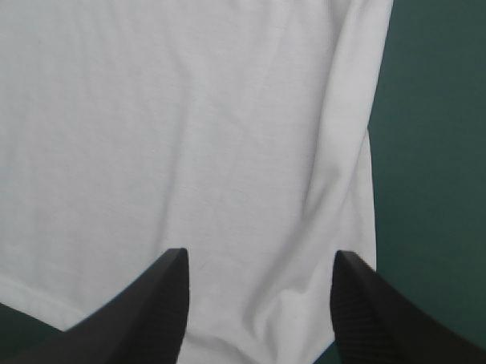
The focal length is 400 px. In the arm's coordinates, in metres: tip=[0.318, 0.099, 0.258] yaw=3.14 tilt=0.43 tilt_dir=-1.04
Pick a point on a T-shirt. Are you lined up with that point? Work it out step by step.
T-shirt: at (198, 126)
Spot straight below the gripper: (310, 219)
Gap right in the picture: about -0.088 m
Gap up in the picture: about 0.070 m
Picture right, in the arm's axes = (cos(yaw), sin(yaw)) = (cos(3.14), sin(3.14)) = (-1.000, 0.002)
Picture up, in the arm's axes = (-sin(yaw), cos(yaw)) = (-0.002, -1.000)
Move = gap right * picture right + gap up * picture up = -0.088 * (-1.000, 0.002) + 0.070 * (-0.002, -1.000) = (0.088, -0.070) m
Target = tip + move = (0.318, 0.099) + (0.088, -0.070) = (0.406, 0.029) m
Distance to move = sqrt(0.088^2 + (-0.070)^2) = 0.112 m
Lined up (within 0.02 m)? 0.112 >= 0.02, so no
